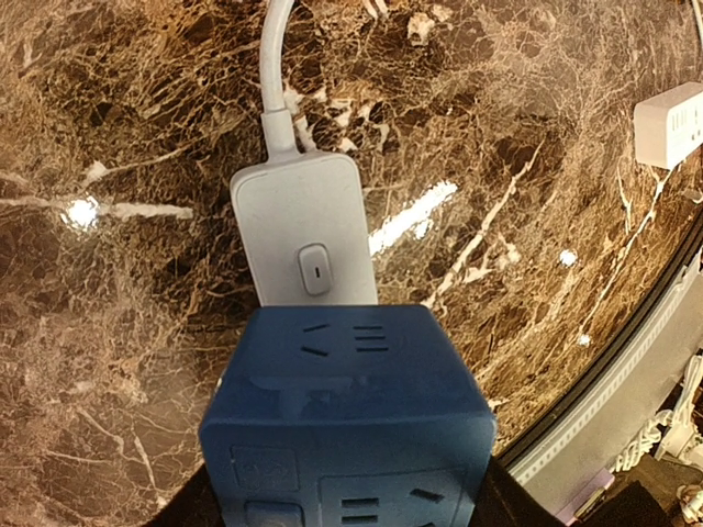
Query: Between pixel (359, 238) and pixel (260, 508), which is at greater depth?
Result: pixel (359, 238)
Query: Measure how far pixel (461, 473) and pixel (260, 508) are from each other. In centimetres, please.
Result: approximately 4.3 cm
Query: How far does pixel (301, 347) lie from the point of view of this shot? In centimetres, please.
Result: approximately 9.0 cm
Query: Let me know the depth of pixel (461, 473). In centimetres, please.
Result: approximately 6.8 cm
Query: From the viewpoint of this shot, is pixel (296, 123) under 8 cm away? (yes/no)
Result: no
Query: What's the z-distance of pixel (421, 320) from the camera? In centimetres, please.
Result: approximately 10.4 cm
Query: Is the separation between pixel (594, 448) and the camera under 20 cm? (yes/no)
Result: no
